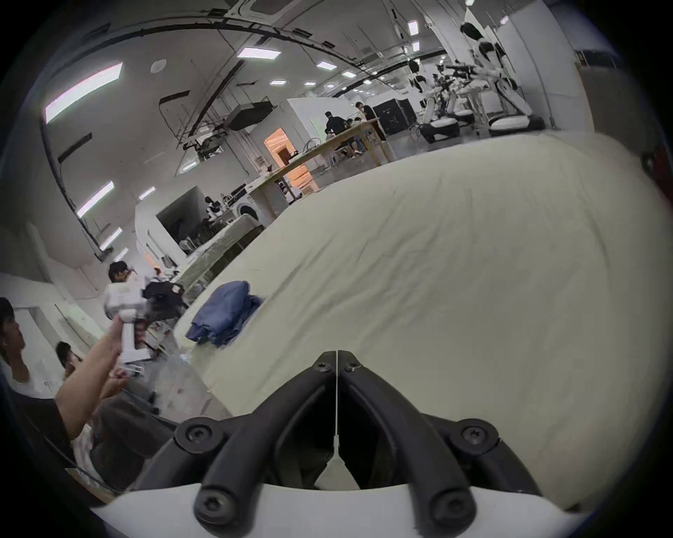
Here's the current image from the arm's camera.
[request] How far from the camera would you say the shirt at (226,313) is? I need it in m.
[reply] The camera is 0.416 m from the shirt at (226,313).
[request] How far does the camera sit from the point at (449,226)? I need it in m.
[reply] I'd estimate 0.324 m.
[request] Is it the point at (473,260) or the point at (250,258) that's farther from the camera?
[reply] Farther: the point at (250,258)
[request] How much extra distance from the camera does the point at (192,244) have compared with the point at (462,326)? I need it in m.
[reply] Approximately 5.427 m.
[request] Tell me: the point at (447,336) or the point at (263,219), which is nearer the camera?
[reply] Going with the point at (447,336).
[request] Could you tell me how far apart the shirt at (226,313) and the point at (473,260) really are? I need it in m.
[reply] Just about 0.500 m.
